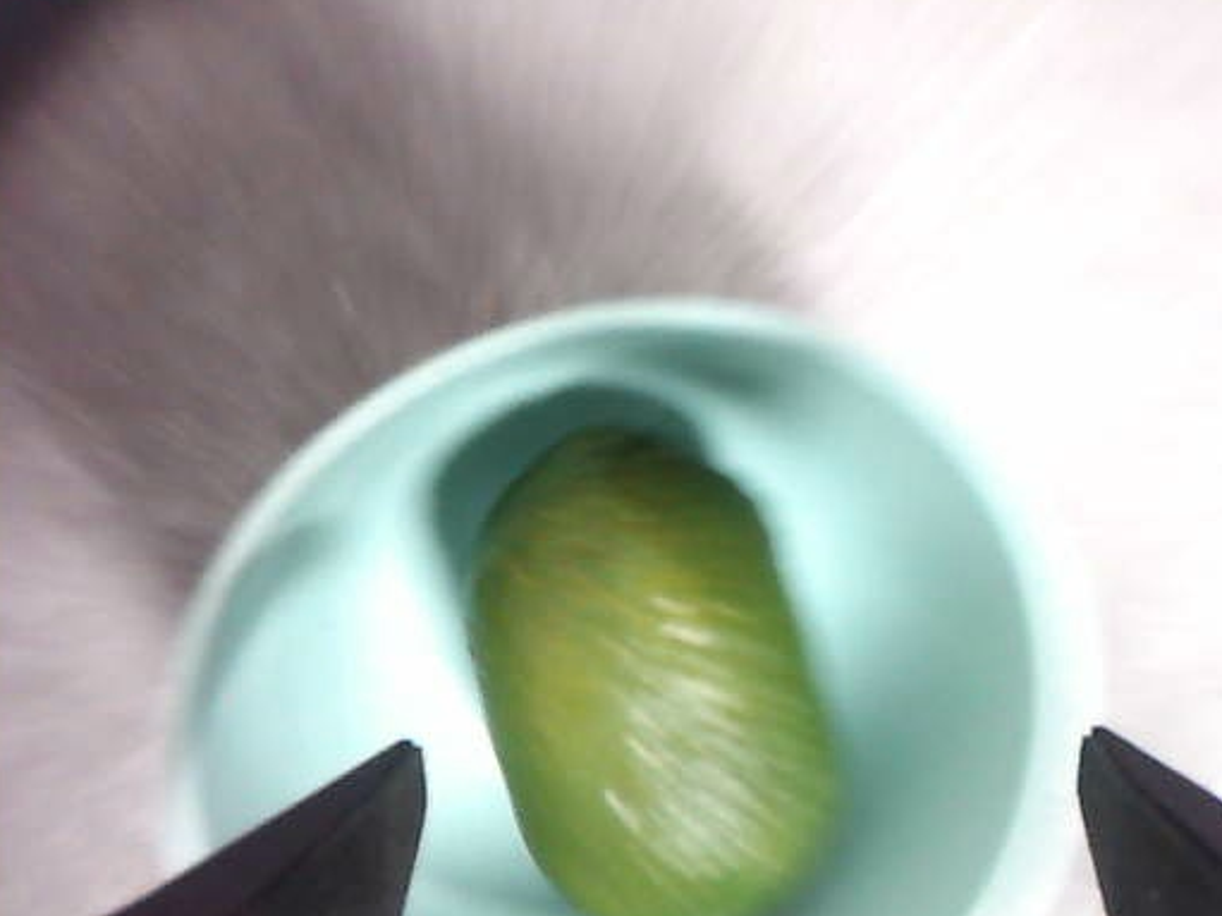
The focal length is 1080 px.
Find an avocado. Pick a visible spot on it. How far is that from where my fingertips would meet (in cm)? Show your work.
Where the fingertips would meet: at (765, 763), depth: about 12.3 cm
Avocado: at (651, 699), depth: about 14.7 cm
Forward = object depth - fingertip depth = 14.7 - 12.3 = 2.4 cm
Right of the fingertips: about -1.5 cm
Down from the fingertips: about -0.3 cm
Straight-line distance = sqrt(forward^2 + right^2 + down^2) = sqrt(2.4^2 + (-1.5)^2 + (-0.3)^2) = 2.8 cm
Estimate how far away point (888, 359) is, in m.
0.20
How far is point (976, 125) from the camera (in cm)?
19.5
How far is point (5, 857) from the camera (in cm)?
18.3
